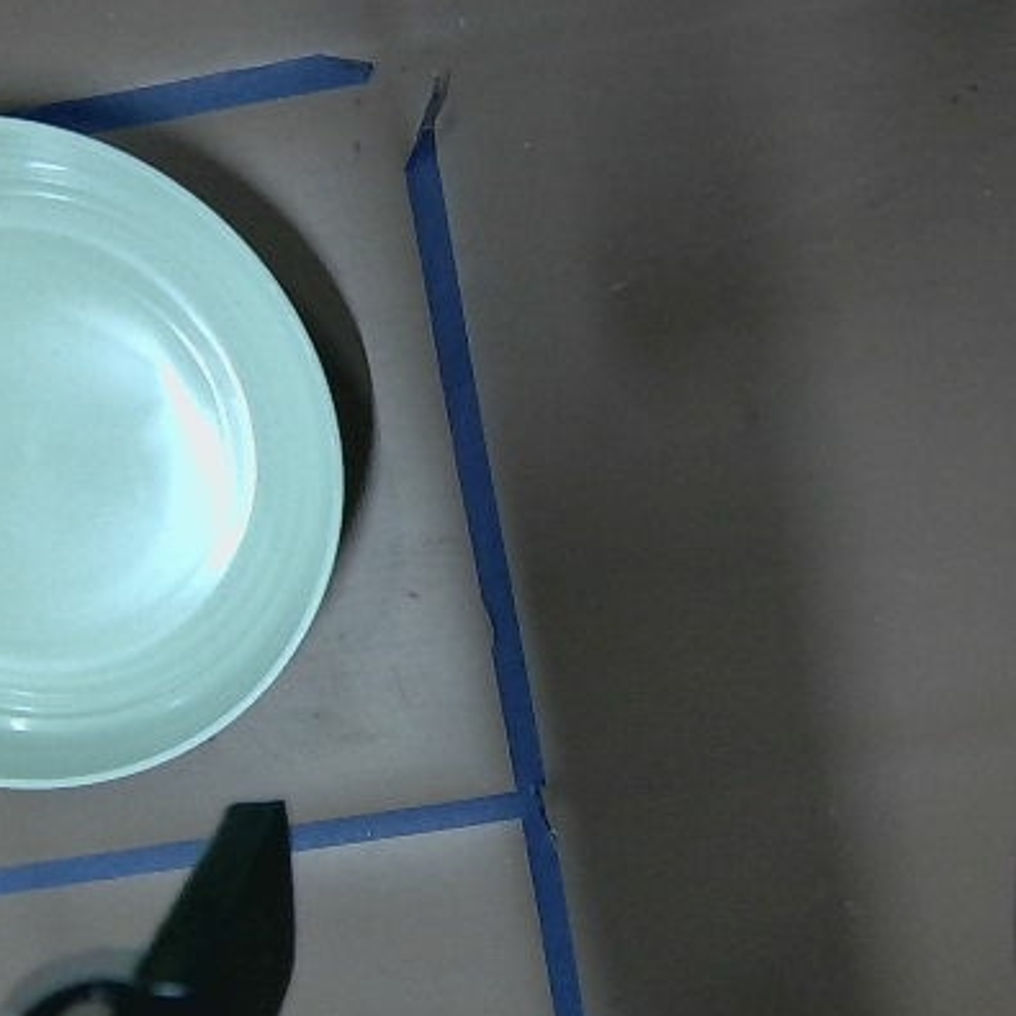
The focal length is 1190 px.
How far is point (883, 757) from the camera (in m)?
0.387
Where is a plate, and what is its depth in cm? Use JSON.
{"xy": [24, 456], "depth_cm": 36.2}
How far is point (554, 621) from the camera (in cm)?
37.6
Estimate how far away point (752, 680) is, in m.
0.381
